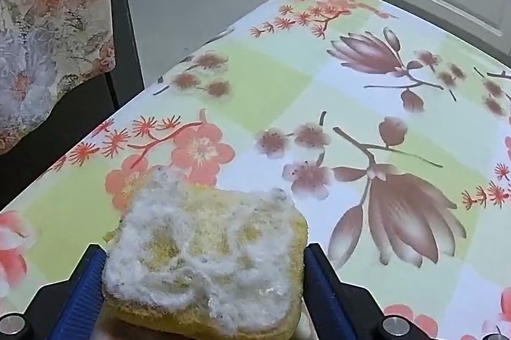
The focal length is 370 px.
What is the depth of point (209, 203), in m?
0.124
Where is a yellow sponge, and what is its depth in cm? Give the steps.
Location: (208, 269)
Edge pixels: (111, 238), (303, 278)
Span in pixels = √((303 − 111)² + (278 − 238)²) = 196 px
Physical span ≈ 6.3 cm
Depth = focal length × physical span ÷ span in pixels = 370 × 6.3 ÷ 196 = 11.9 cm
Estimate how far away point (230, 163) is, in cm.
16.8
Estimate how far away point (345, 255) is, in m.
0.139
